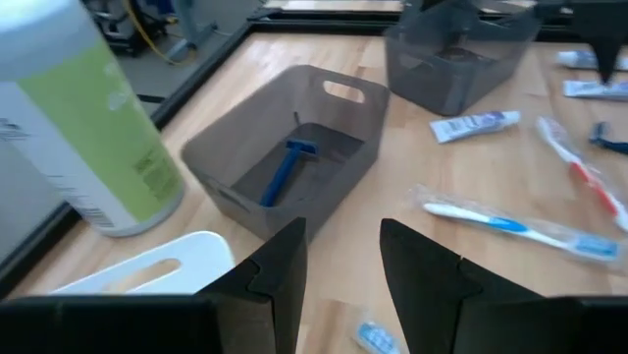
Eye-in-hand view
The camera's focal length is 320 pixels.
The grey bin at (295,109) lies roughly thirty-three centimetres from the fingertips.
